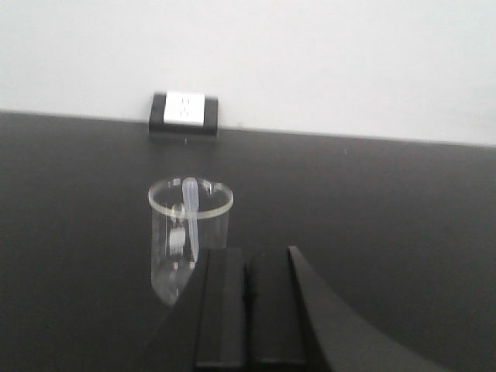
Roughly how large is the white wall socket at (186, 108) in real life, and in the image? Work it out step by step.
Physical size ≈ 8.6 cm
Edge pixels: (165, 106), (204, 110)
Size in pixels = sqrt((204 - 165)^2 + (110 - 106)^2) = 39 px
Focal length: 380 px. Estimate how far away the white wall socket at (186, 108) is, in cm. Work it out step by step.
Distance = focal length * physical size / size in pixels = 380 * 8.6 / 39 = 83.8 cm
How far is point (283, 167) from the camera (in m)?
0.704
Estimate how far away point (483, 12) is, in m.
0.862
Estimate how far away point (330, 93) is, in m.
0.907
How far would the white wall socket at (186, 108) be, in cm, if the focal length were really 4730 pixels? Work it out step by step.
Distance = focal length * physical size / size in pixels = 4730 * 8.6 / 39 = 1043.0 cm
